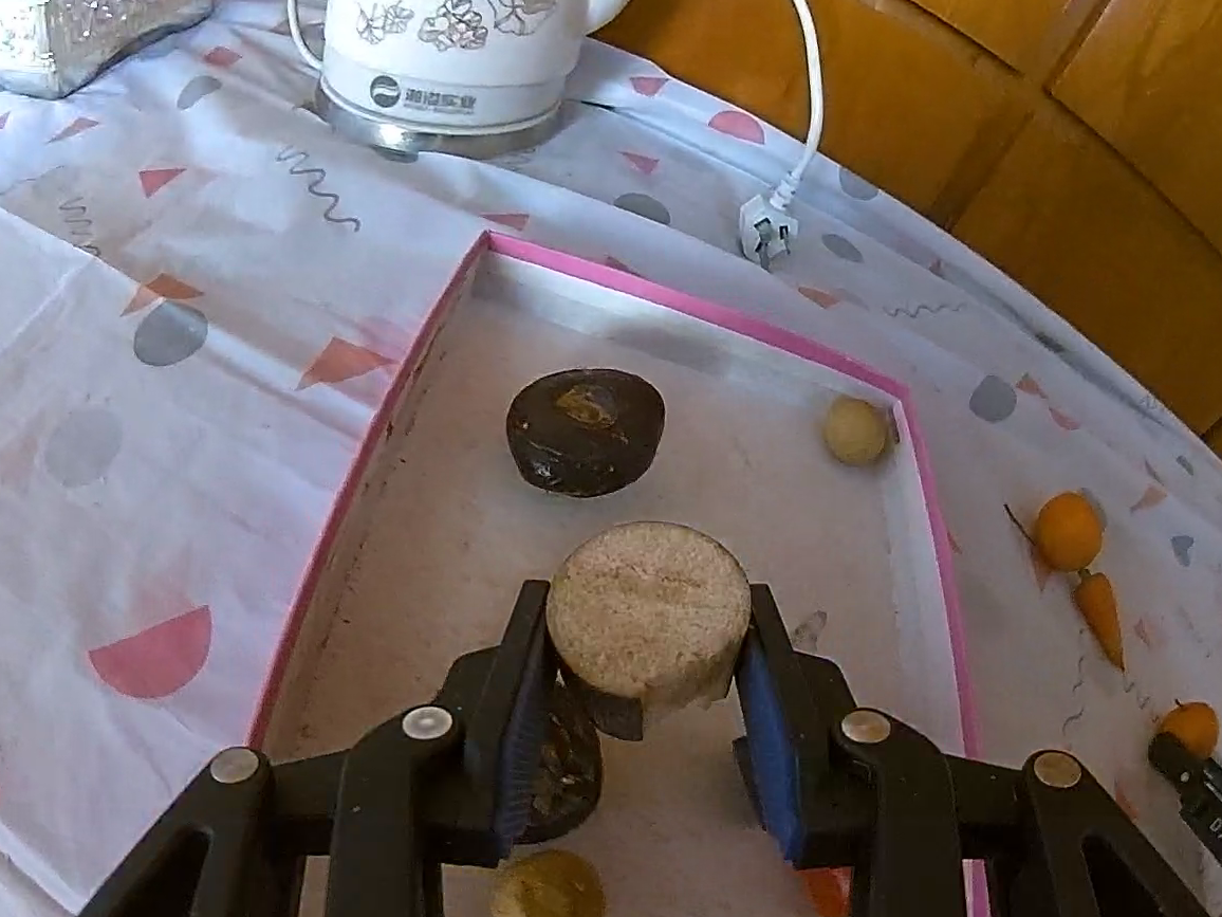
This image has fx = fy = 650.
Input: Compared with the carrot, which side edge of the frame is the dark brown fruit seen at (586, 433) closer to, right or left? Return JSON.
Output: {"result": "left"}
Input: If this photo were flipped top-to-bottom, would the carrot appear to the right or left of the yellowish fruit seen at (549, 903)? Return JSON.
Output: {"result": "right"}
Input: Someone says the yellowish fruit seen at (549, 903) is nearer to the camera than the carrot. Are they right? Return JSON.
Output: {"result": "yes"}
Input: If someone viewed this photo upside down, would the round tan fruit seen at (649, 628) look higher than the dark brown fruit seen at (586, 433) to them? Return JSON.
Output: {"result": "yes"}
Input: If the arm drove the camera straight at either of the dark brown fruit seen at (586, 433) or the yellowish fruit seen at (549, 903) at the same speed, which would leave more time to stop before impact? Return JSON.
Output: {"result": "the dark brown fruit"}
